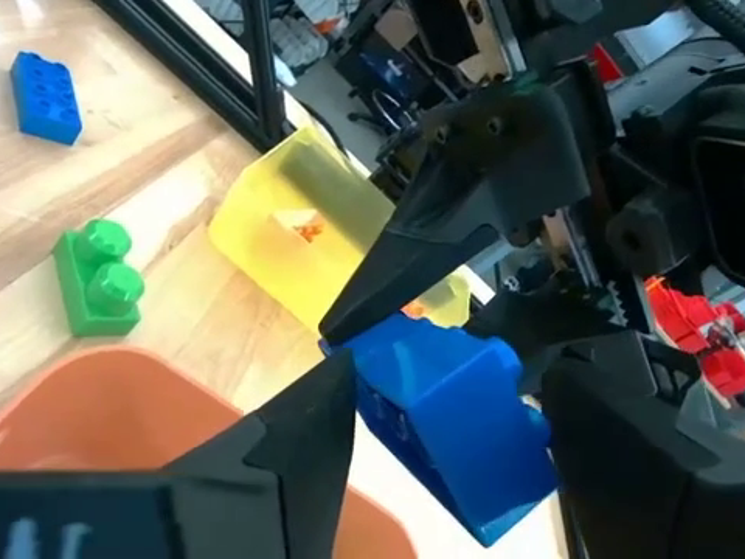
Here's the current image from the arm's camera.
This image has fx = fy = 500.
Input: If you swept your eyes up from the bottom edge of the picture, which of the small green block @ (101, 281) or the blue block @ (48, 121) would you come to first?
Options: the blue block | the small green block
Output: the small green block
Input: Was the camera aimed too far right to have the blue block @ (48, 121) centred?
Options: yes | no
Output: yes
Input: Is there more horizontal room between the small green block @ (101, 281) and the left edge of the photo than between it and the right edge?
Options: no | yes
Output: no
